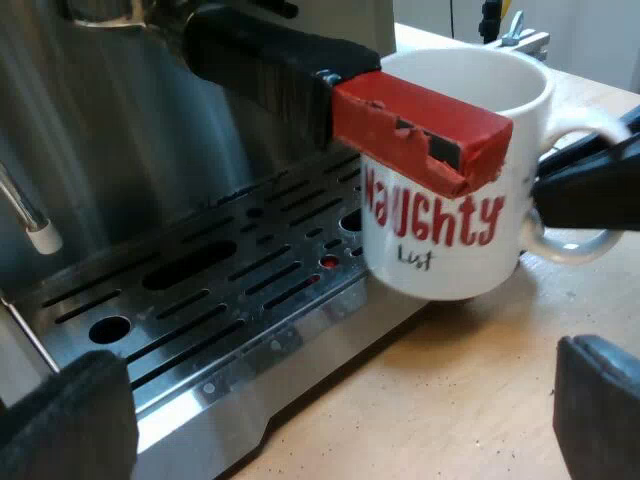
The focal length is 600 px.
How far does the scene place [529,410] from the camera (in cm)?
31.6

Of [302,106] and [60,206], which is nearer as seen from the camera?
[302,106]

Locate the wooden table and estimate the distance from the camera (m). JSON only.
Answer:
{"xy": [450, 400], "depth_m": 0.322}

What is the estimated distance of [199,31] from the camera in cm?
20.1

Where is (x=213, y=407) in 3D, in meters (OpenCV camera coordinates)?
(-0.050, 0.066, 0.263)

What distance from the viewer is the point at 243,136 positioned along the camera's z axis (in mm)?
368

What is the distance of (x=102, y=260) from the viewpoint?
0.331 meters

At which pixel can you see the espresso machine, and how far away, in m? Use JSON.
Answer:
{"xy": [120, 120], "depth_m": 0.311}

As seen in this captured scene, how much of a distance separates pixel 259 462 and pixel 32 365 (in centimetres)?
11.5

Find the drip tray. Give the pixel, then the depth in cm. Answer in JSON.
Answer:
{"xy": [200, 290], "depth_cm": 31.3}

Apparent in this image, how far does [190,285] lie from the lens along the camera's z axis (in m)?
0.316

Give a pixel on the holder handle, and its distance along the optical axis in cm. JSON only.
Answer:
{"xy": [260, 65], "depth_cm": 18.1}

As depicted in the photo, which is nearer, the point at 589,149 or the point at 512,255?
the point at 589,149

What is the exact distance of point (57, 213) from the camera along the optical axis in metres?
0.309

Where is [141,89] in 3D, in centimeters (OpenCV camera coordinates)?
(-9.5, -8.4, 31.1)

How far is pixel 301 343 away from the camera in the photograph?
0.289m

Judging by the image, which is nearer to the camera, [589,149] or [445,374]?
[589,149]

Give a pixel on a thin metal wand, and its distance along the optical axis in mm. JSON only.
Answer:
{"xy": [25, 215], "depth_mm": 292}

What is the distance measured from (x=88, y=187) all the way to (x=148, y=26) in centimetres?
11.7

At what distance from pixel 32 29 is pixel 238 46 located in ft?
0.433

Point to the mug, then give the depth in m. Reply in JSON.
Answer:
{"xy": [440, 230], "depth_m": 0.267}

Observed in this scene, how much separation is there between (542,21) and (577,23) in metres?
0.078

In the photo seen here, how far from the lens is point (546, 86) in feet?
0.831
